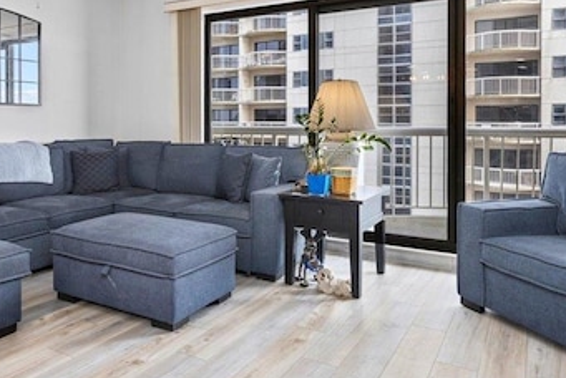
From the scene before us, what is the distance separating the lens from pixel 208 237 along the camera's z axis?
281 cm

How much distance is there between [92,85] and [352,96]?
2.81 m

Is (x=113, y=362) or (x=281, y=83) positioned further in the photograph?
(x=281, y=83)

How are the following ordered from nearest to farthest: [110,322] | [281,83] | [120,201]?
1. [110,322]
2. [120,201]
3. [281,83]

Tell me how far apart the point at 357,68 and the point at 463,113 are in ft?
3.15

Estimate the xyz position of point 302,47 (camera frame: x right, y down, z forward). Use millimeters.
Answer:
(169, -1287, 4466)

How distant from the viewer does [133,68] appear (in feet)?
16.5

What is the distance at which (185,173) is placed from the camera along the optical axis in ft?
13.9

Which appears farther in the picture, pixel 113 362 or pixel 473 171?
pixel 473 171

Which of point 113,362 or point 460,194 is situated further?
point 460,194

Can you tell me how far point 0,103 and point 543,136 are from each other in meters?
4.28

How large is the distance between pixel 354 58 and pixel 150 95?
2.07 metres

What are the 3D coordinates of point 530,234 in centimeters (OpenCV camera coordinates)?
(133, 23, 291)

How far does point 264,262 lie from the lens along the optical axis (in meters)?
3.41

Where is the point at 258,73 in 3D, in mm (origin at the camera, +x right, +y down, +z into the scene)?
(-256, -1144, 4866)

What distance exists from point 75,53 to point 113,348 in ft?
10.7

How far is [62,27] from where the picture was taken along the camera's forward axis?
443cm

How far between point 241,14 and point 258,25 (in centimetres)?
21

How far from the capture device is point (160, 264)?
2533 millimetres

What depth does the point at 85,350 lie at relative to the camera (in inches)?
91.9

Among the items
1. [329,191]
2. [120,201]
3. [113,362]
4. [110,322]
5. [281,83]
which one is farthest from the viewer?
[281,83]

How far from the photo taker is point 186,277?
8.58 feet

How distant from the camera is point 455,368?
2.31m
